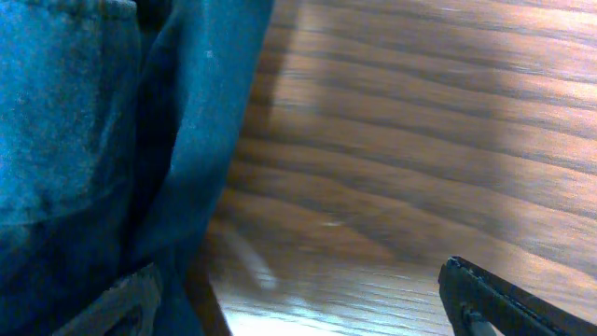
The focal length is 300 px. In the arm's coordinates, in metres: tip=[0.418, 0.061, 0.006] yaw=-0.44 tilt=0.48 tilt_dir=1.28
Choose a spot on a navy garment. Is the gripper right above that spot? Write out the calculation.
Navy garment: at (164, 98)
Spot straight below the gripper: (301, 260)
Gap right in the image ≈ -0.050 m
Gap up in the image ≈ 0.059 m
Image right, in the arm's axes = (cos(yaw), sin(yaw)) = (cos(-0.44), sin(-0.44)) = (0.905, -0.426)
Image up, in the arm's axes = (-sin(yaw), cos(yaw)) = (0.426, 0.905)
Move = gap right × image right + gap up × image up = -0.050 × (0.905, -0.426) + 0.059 × (0.426, 0.905) = (-0.020, 0.075) m
Target = tip + move = (0.418, 0.061) + (-0.020, 0.075) = (0.398, 0.136) m
Distance to move = √((-0.020)² + 0.075²) = 0.078 m
Lined up (within 0.02 m)? 0.078 ≥ 0.02, so no
